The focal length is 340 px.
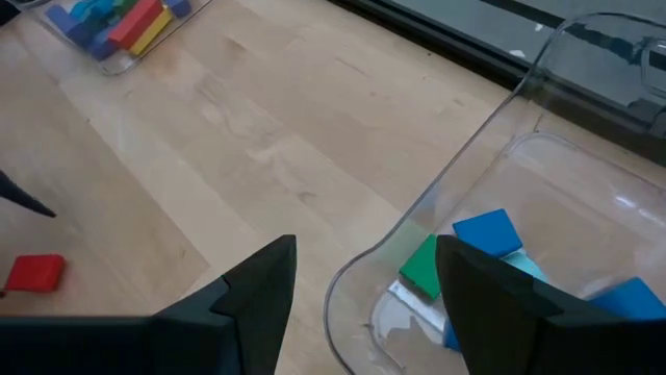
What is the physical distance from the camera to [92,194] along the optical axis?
343 millimetres

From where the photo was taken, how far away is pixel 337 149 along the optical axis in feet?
1.037

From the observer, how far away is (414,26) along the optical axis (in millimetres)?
340

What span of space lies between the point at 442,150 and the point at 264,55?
0.756 feet

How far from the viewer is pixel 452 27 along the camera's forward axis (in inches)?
13.10

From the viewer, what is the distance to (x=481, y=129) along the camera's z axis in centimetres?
29.6

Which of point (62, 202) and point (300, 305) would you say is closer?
point (300, 305)

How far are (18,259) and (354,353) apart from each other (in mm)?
311

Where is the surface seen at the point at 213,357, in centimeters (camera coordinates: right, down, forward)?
(-1.8, 2.5, 5.0)

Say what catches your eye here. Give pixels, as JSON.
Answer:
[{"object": "clear bin", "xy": [541, 135]}]

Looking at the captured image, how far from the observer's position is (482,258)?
0.281 feet

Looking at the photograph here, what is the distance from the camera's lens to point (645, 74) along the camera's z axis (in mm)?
232

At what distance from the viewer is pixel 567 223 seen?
253mm

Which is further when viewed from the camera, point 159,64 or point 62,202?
point 159,64

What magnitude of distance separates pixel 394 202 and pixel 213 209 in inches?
6.50

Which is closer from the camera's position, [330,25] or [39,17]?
[330,25]

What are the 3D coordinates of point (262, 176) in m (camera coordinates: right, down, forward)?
(-0.070, -0.011, 0.318)
